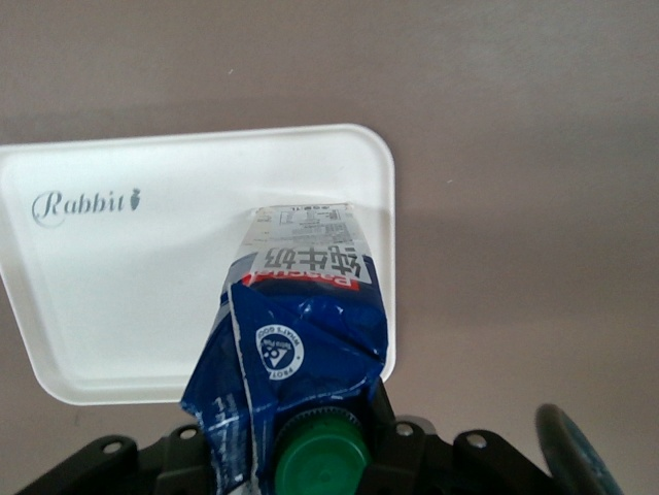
Question: depth of the milk at (300, 341)
Roughly is fine.
Answer: 12 cm

Question: what is distance of the point at (316, 202) to the camera
Roughly is fine.
Answer: 30 cm

Question: What is the distance between the camera and the point at (58, 308)? Roughly is fine.
Answer: 33 cm

